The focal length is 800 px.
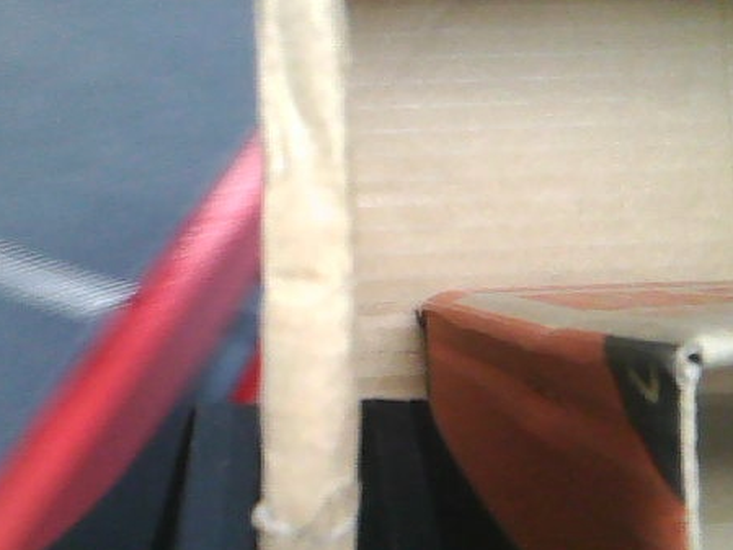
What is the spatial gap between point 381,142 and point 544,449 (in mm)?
148

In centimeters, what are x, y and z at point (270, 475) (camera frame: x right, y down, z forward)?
(-1.0, 2.1, 8.6)

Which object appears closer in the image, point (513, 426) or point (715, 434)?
point (513, 426)

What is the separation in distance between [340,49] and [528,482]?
88mm

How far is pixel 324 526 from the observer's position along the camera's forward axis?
8.4 cm

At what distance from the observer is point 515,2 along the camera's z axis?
267 mm

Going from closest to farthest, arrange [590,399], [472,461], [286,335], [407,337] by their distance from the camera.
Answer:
1. [286,335]
2. [590,399]
3. [472,461]
4. [407,337]

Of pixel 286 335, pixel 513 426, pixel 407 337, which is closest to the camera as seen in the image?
pixel 286 335

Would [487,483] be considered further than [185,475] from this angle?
Yes

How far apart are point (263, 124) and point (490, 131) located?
0.183 meters

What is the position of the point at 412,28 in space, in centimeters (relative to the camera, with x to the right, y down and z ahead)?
(1.5, -8.1, 26.2)

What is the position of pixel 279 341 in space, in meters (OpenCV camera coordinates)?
(-0.009, 0.007, 0.088)

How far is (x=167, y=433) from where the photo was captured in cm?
10.0

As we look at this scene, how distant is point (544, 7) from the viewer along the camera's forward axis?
26.8cm

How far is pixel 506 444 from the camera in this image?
155 mm

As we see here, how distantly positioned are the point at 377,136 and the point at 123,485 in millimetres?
187

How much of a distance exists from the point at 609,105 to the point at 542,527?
16.5cm

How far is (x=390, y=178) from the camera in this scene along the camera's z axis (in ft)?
0.853

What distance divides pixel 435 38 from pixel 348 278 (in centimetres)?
19.0

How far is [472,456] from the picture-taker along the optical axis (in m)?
0.185

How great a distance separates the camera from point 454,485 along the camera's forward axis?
90mm

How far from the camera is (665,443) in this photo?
106mm

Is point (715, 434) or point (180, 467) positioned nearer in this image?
point (180, 467)
